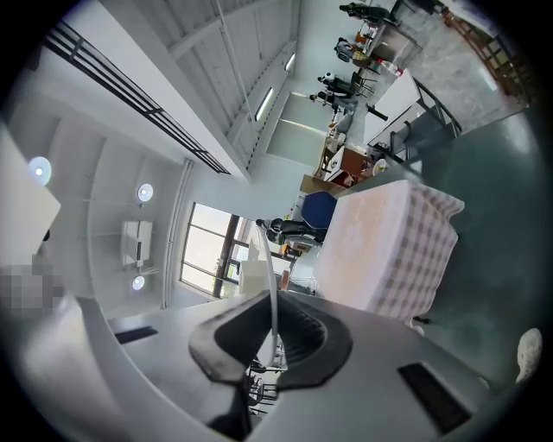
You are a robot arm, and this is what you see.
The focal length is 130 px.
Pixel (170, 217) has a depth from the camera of 371 cm.
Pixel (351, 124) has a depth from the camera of 326 cm.
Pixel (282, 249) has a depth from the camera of 441 cm.
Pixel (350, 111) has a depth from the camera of 324 cm.
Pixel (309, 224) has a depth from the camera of 148 cm.
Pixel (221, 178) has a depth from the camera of 410 cm.
